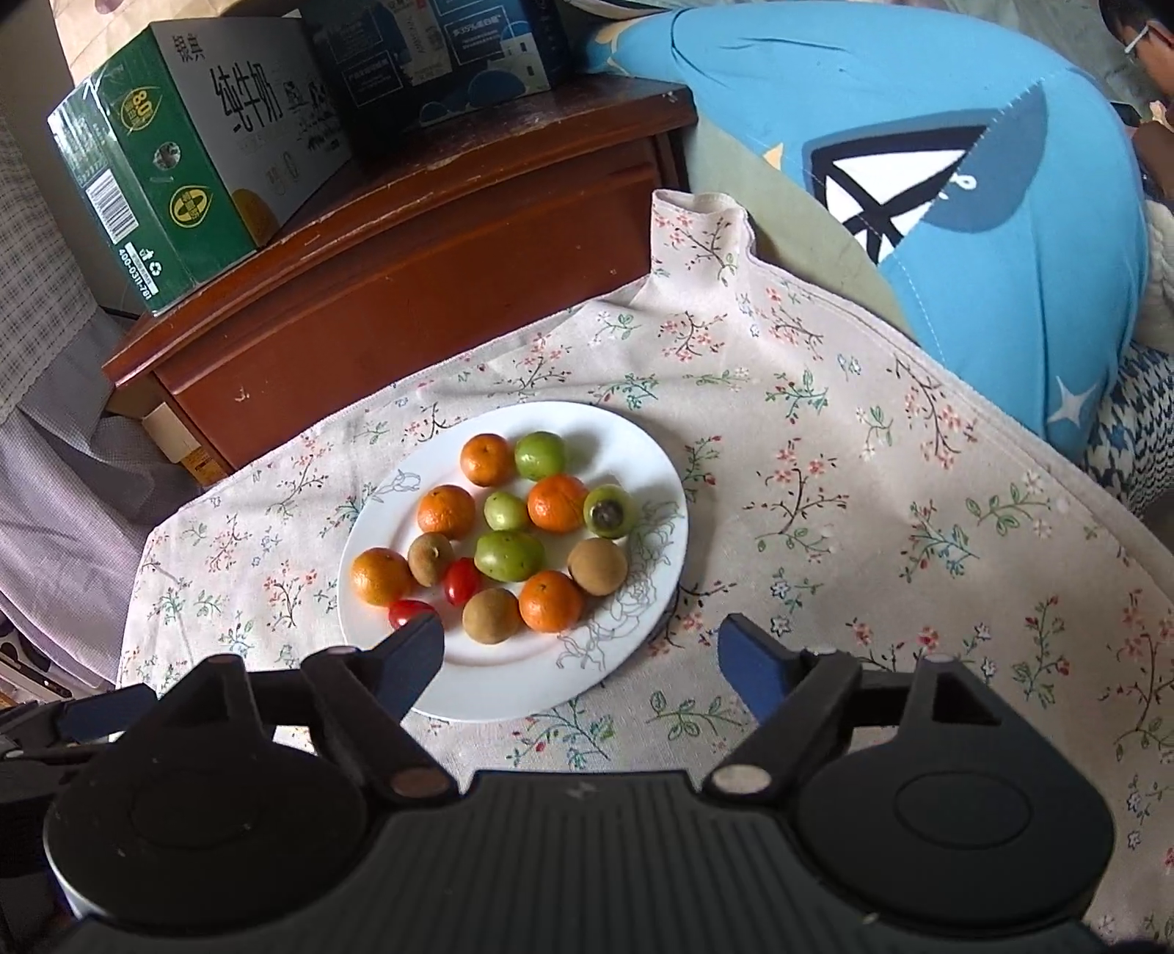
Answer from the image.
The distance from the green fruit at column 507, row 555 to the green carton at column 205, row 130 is 34.0 cm.
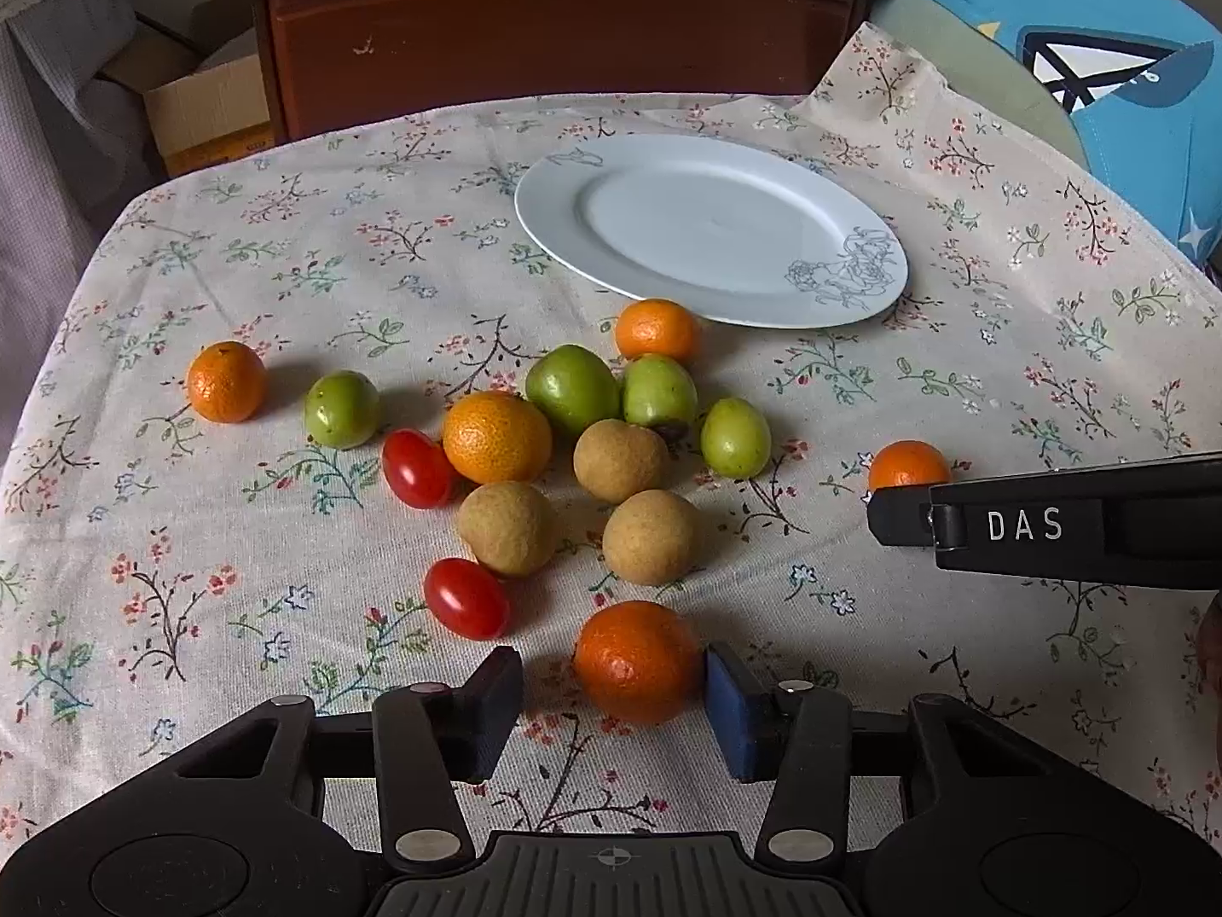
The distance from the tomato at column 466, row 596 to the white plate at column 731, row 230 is 24.1 cm.
